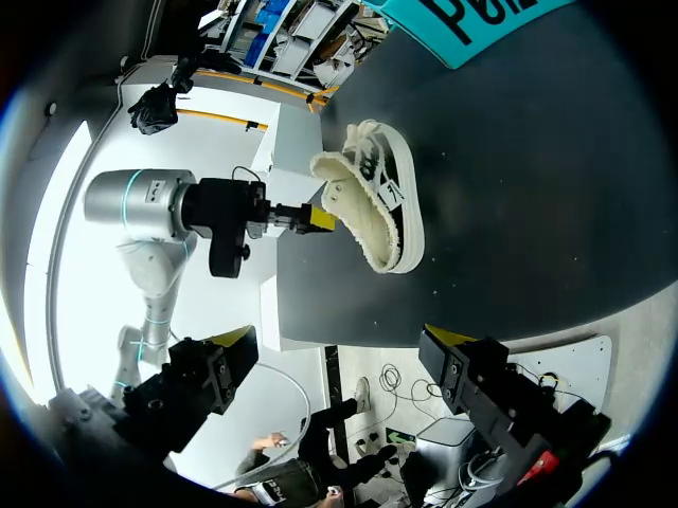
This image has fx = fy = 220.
- nearest pick (the point at (233,240), the point at (377,431)): The point at (233,240)
- the point at (504,173) depth from viewpoint: 0.19 metres
- the point at (269,84)–the point at (233,240) distance: 2.04 metres
- 3D distance between the point at (236,242) and the point at (504,173): 0.31 metres
